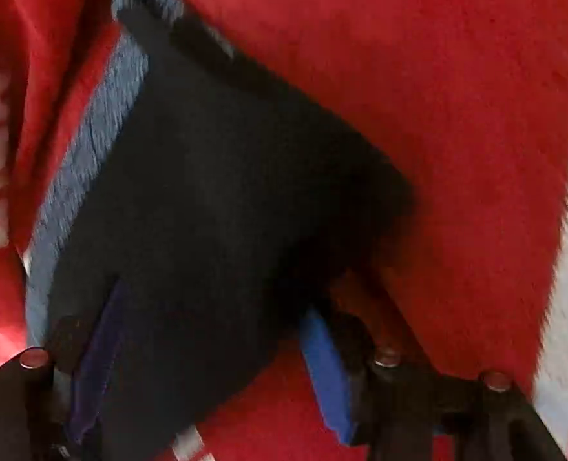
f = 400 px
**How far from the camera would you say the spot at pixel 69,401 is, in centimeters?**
~6.7 centimeters.

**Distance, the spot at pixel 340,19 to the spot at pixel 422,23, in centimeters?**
~2.3 centimeters.

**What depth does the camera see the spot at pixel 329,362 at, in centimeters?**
~8.9 centimeters.

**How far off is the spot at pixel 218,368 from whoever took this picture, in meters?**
~0.139 meters.

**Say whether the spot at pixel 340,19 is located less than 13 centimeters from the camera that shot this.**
Yes.

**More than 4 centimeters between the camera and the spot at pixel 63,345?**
Yes.

